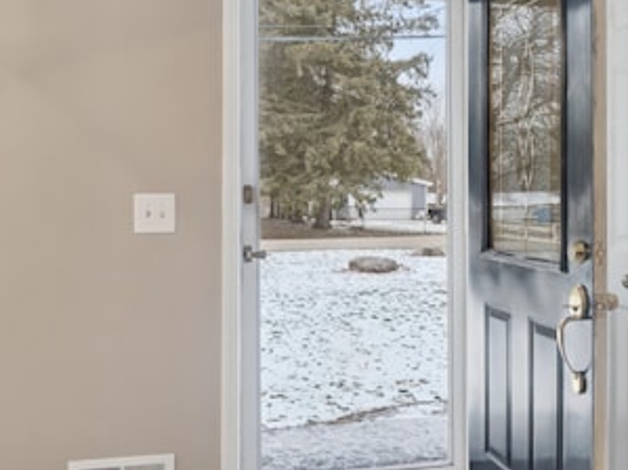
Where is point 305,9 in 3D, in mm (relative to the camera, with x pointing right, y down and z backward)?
(-31, -918, -2929)

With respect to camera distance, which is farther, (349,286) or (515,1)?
(349,286)

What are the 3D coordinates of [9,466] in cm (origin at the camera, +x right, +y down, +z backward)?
(-104, 79, -263)

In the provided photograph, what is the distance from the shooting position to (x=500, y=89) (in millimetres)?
2628

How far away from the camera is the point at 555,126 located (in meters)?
2.22

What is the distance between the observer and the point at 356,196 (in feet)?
9.98

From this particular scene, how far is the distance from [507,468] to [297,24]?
73.9 inches

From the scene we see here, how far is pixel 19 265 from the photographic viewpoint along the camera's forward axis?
261 cm

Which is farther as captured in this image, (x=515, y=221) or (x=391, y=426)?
(x=391, y=426)

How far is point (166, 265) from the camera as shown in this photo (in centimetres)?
270

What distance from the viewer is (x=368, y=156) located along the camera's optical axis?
9.95 feet

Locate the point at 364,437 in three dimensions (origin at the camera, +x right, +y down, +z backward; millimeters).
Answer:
(220, 857, -3151)

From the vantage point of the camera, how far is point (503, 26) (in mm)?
2581

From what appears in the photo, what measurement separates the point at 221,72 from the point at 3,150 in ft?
2.61

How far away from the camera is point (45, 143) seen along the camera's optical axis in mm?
2595

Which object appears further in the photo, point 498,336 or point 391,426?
point 391,426

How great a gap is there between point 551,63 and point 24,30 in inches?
70.2

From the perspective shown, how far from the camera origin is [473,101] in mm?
2820

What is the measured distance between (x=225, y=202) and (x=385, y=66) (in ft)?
3.01

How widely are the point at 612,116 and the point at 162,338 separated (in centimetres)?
177

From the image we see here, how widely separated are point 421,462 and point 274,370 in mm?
750
